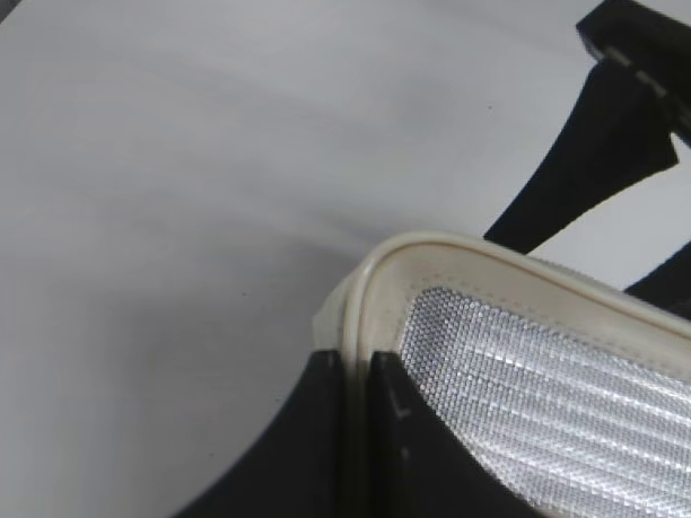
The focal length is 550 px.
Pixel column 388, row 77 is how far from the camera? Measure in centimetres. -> Approx. 35.2 centimetres
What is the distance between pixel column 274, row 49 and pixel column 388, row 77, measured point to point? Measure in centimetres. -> Approx. 7.4 centimetres
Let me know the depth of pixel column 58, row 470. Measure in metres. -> Approx. 0.245 metres
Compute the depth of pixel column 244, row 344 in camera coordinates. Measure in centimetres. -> Approx. 27.8 centimetres
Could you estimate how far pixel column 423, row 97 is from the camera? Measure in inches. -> Approx. 13.7 inches
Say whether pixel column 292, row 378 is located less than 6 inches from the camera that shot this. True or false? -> False
